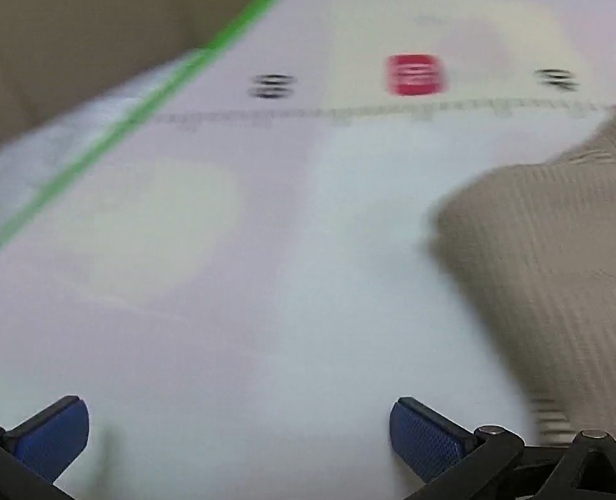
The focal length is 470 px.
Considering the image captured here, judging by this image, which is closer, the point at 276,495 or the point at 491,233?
the point at 276,495

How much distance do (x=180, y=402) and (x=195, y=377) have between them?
0.038 feet

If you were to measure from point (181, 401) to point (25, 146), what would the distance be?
34.9 cm

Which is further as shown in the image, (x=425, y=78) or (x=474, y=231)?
(x=425, y=78)

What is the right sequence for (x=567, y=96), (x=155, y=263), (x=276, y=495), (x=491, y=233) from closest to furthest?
(x=276, y=495) < (x=491, y=233) < (x=155, y=263) < (x=567, y=96)

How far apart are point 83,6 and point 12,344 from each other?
0.340m

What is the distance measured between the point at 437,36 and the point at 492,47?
44 mm

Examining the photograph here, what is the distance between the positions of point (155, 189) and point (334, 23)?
0.210 meters

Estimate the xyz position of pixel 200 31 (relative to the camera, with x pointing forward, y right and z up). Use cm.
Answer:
(41.6, -9.6, 21.4)

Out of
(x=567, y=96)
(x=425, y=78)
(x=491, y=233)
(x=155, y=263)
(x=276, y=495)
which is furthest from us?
(x=425, y=78)

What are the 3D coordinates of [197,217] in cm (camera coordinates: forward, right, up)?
(23.8, -5.6, 1.7)

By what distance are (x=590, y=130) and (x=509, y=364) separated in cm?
16.2

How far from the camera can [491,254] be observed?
16.2 centimetres

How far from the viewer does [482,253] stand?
0.542 feet

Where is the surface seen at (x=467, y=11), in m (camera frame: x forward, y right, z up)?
(0.351, 0.141, 0.202)

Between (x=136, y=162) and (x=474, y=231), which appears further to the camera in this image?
(x=136, y=162)

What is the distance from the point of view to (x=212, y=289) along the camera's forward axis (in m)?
0.202

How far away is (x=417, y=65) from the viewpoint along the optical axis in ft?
1.020

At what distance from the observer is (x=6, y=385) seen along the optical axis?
0.182m

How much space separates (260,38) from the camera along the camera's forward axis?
0.350 meters

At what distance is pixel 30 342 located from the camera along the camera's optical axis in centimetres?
19.7

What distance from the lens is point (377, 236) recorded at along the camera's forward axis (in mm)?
210

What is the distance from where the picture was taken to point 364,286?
0.629 feet
